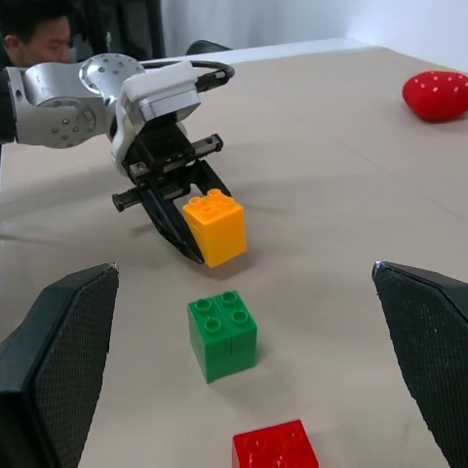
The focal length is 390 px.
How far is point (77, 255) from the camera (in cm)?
30.2
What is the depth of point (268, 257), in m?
0.290
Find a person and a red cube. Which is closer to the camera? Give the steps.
Person: pixel (28, 24), depth: about 83.9 cm
Red cube: pixel (276, 448), depth: about 14.8 cm
Comparison: 14.8 < 83.9
Closer to the camera: red cube
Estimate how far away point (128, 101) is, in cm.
24.4
